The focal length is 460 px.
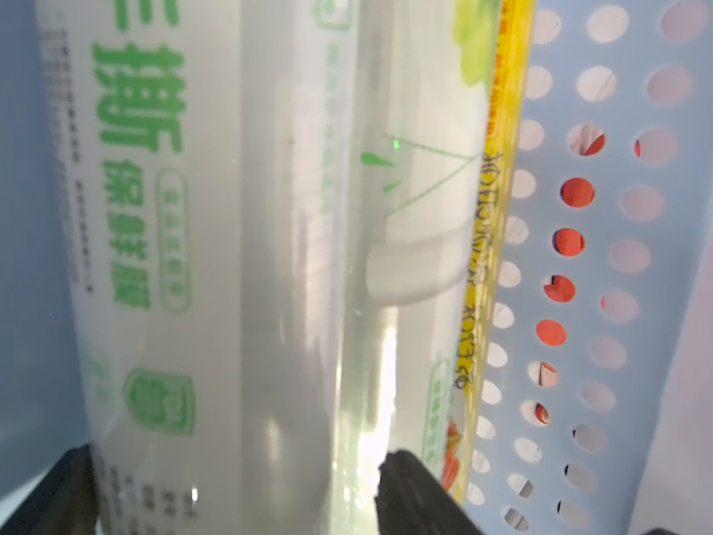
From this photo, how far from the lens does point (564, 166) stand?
0.15 meters

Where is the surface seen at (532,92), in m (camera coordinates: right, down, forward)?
(0.051, -0.050, 0.152)

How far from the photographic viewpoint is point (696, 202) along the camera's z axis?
0.15 metres

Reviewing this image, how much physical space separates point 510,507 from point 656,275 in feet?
0.32

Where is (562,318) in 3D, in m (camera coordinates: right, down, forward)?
(0.063, 0.014, 0.171)

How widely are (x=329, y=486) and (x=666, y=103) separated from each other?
0.13 meters

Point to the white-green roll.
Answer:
(168, 162)

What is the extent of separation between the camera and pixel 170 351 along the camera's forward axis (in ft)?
0.20

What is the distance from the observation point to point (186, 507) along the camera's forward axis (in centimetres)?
7.0

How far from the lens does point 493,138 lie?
138 mm

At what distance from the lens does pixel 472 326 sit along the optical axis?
0.501ft

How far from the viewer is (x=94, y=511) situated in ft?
0.27

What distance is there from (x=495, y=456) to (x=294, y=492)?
13.7 centimetres

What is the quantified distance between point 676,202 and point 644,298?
2.7 centimetres

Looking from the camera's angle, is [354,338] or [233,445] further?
[354,338]

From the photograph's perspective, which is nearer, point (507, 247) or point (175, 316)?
point (175, 316)

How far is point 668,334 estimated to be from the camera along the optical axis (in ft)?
0.52

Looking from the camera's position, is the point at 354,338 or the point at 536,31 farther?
the point at 536,31
